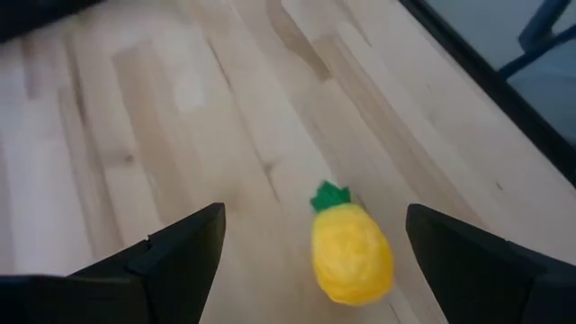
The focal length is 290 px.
- Project the fingertip-to-fruit vector onto the approach axis: how long is it?
[A] 1.8 centimetres [B] 3.5 centimetres [C] 6.9 centimetres
- [B] 3.5 centimetres
- Whether the fruit is to the gripper's right.
[A] No [B] Yes
- [B] Yes
- In the image, to point at the fruit, up or down for the end effector?
[A] up [B] down
- [B] down
